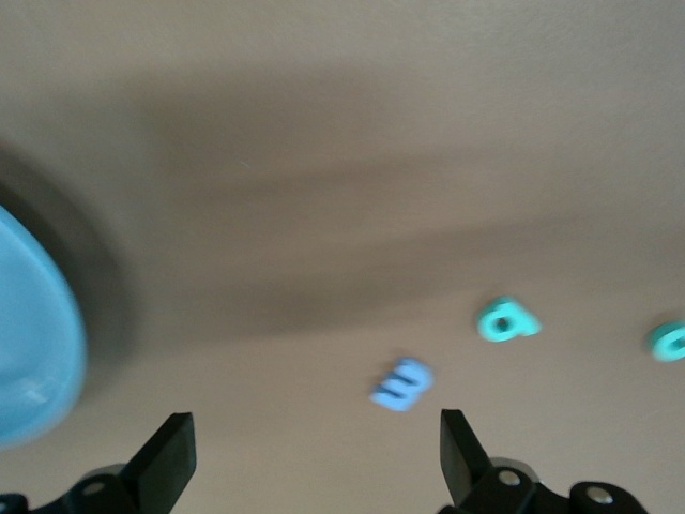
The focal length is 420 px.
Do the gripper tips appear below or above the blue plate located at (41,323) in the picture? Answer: below
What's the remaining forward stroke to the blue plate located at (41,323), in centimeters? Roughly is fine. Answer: about 7 cm
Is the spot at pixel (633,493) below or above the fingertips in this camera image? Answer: below
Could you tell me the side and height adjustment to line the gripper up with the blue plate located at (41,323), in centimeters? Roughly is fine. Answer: 16 cm to the left, 2 cm up
